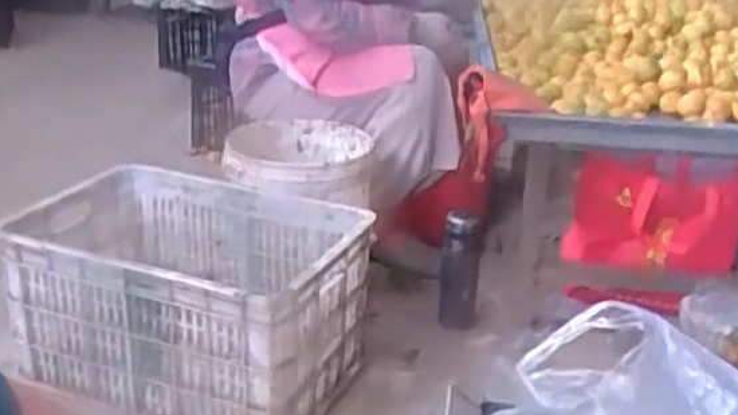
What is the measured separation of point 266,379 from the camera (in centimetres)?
124.5

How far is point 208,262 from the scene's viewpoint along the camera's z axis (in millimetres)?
1686

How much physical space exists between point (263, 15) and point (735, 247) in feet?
4.56

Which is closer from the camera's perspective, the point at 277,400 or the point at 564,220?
the point at 277,400

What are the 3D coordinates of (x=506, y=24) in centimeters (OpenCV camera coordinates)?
(41.3, -54.8, 260.8)

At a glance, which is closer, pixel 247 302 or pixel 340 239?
pixel 247 302

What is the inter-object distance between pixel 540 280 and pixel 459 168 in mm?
339

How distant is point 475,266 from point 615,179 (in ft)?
1.60

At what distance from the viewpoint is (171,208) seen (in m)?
1.70

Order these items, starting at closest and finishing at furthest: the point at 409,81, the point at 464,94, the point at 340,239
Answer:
the point at 340,239 → the point at 464,94 → the point at 409,81

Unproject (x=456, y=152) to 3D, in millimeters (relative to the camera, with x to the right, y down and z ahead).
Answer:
(198, -124, 1964)

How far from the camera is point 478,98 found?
177.9 cm

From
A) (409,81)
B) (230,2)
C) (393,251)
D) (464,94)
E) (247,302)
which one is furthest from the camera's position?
(230,2)

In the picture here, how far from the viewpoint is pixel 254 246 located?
5.305 ft

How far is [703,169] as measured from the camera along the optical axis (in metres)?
1.64

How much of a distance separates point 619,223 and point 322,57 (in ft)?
3.23

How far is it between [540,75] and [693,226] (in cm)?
66.9

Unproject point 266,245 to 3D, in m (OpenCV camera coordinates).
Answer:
(-0.187, 0.068, 1.597)

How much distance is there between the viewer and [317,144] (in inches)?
90.34

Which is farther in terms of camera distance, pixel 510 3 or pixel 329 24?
pixel 510 3

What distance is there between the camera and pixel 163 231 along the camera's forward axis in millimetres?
1726

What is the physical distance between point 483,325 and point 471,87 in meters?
0.75

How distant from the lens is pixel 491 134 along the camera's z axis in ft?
6.05
